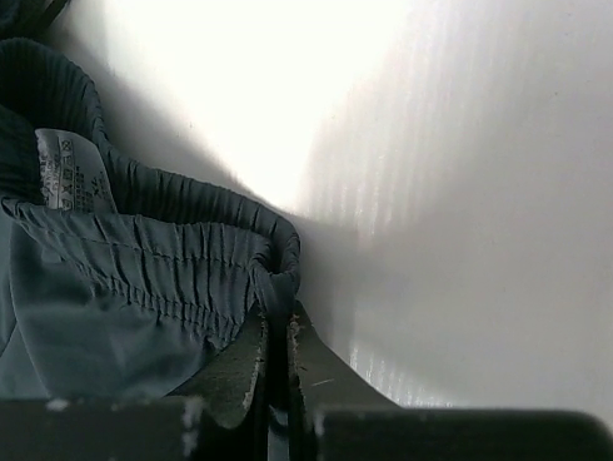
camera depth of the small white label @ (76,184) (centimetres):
19.8
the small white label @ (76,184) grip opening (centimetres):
2.6
